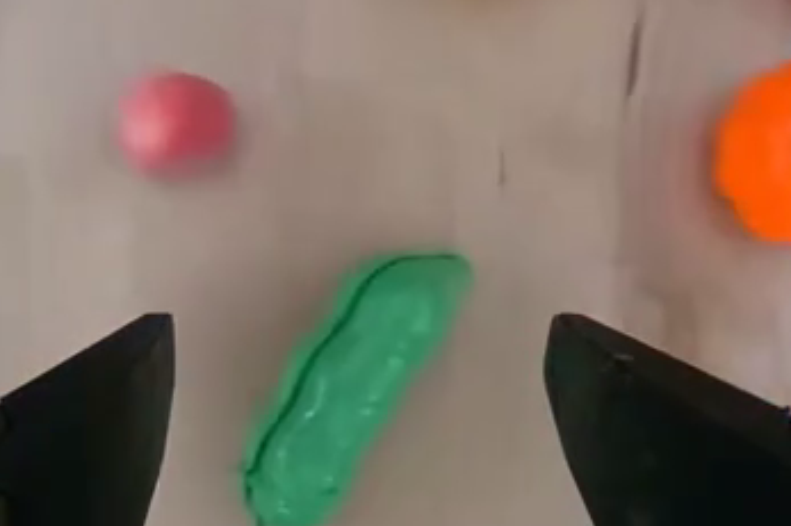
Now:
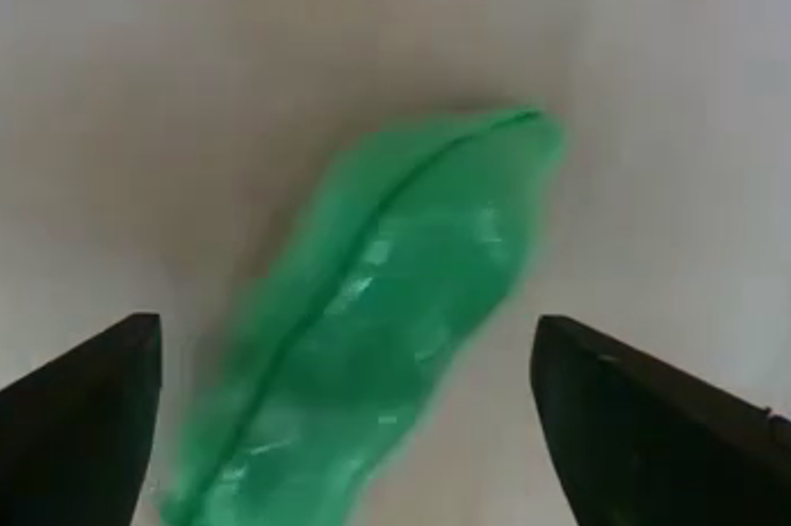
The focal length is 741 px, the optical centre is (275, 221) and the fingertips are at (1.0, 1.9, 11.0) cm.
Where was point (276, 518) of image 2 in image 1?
[307, 465]
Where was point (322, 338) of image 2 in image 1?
[330, 360]
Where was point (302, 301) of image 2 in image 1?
[318, 338]
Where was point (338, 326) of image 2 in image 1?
[339, 354]
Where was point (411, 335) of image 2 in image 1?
[381, 365]
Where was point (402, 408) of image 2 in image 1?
[377, 407]
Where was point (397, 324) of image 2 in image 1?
[373, 357]
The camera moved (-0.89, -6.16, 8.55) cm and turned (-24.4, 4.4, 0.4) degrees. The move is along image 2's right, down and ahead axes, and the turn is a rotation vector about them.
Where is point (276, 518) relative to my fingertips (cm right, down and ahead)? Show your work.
Match in image 1: (307, 465)
Lens distortion: small
Without the rotation = (307, 465) rotated by (24.4, -4.4, -0.4) degrees = (250, 141)
Disparity in y = 141 − 518 = -377 px
Pixels from centre = 141 − 221 = -80 px
Depth = (focal length × move down − pixels from centre × move ahead) ÷ disparity = (741 × (-6.16) − (-80) × 8.55) ÷ (-377) = (-4564.56 − (-684)) ÷ (-377) = -3880.56 ÷ (-377) = 10.3 cm
Right of the camera = (x − centre x) × depth ÷ focal length = (276 − 275) × 10.3 ÷ 741 = 0.0 cm
Down from the camera = (y − centre y) × depth ÷ focal length = (518 − 221) × 10.3 ÷ 741 = 4.1 cm
Offset = (right, down, depth) − fingertips = (0.0, 4.1, 10.3) − (1.0, 1.9, 11.0) = (-1.0, 2.2, -0.7) cm
Would closing now pinch that exact spot? no
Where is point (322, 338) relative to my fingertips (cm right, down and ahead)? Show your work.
Match in image 1: (330, 360)
Lens distortion: small
Without the rotation = (330, 360) rotated by (24.4, -4.4, -0.4) degrees = (272, 39)
Disparity in y = 39 − 338 = -299 px
Pixels from centre = 39 − 221 = -182 px
Depth = (focal length × move down − pixels from centre × move ahead) ÷ disparity = (741 × (-6.16) − (-182) × 8.55) ÷ (-299) = (-4564.56 − (-1556.1)) ÷ (-299) = -3008.46 ÷ (-299) = 10.1 cm
Right of the camera = (x − centre x) × depth ÷ focal length = (322 − 275) × 10.1 ÷ 741 = 0.6 cm
Down from the camera = (y − centre y) × depth ÷ focal length = (338 − 221) × 10.1 ÷ 741 = 1.6 cm
Offset = (right, down, depth) − fingertips = (0.6, 1.6, 10.1) − (1.0, 1.9, 11.0) = (-0.4, -0.3, -0.9) cm
Would closing now pinch that exact spot? yes
